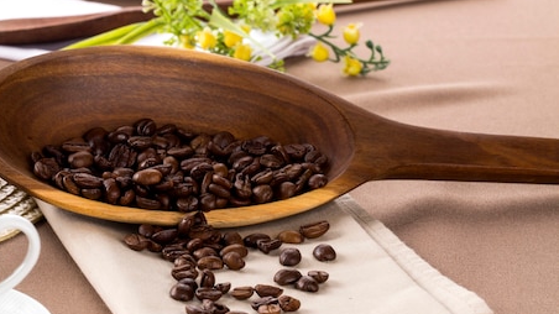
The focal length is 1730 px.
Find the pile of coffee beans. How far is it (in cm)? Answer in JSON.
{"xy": [179, 168], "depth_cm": 70.4}
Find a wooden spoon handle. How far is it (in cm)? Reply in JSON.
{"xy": [136, 12], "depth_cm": 97.6}
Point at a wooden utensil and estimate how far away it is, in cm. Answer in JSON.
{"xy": [212, 110], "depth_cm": 75.3}
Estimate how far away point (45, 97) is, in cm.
74.1
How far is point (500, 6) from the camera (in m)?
1.081
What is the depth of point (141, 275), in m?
0.635
